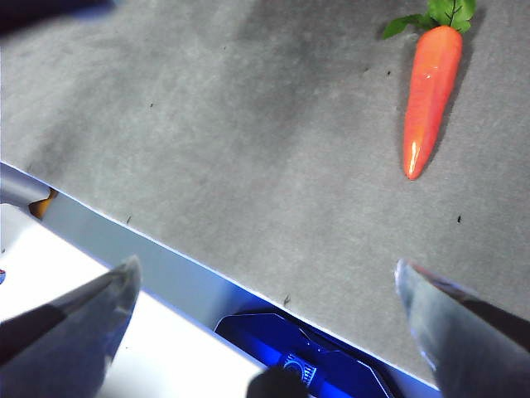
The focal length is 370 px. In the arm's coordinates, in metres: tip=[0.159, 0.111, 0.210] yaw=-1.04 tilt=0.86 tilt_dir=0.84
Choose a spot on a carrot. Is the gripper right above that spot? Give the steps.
Carrot: at (429, 95)
Spot straight below the gripper: (352, 329)
Gap right in the picture ~ 0.088 m
Gap up in the picture ~ 0.187 m
Picture right, in the arm's axes = (cos(yaw), sin(yaw)) = (cos(-1.04), sin(-1.04)) = (0.506, -0.862)
Picture up, in the arm's axes = (-sin(yaw), cos(yaw)) = (0.862, 0.506)
Move = gap right * picture right + gap up * picture up = 0.088 * (0.506, -0.862) + 0.187 * (0.862, 0.506) = (0.206, 0.019) m
Goal = tip + move = (0.159, 0.111) + (0.206, 0.019) = (0.365, 0.130) m
Distance to move = sqrt(0.206**2 + 0.019**2) = 0.207 m
Lined up (within 0.02 m)? 0.207 >= 0.02, so no
